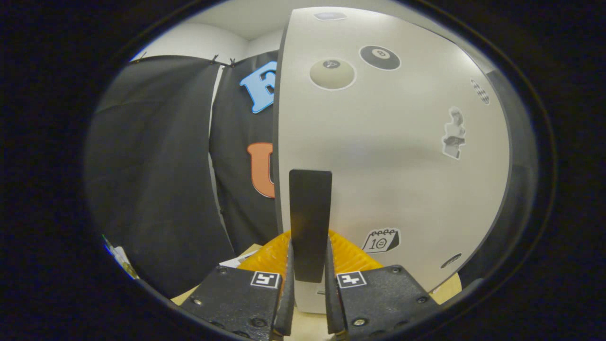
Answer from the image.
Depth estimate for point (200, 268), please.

Maybe 648 mm.

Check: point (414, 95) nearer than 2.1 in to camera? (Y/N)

N

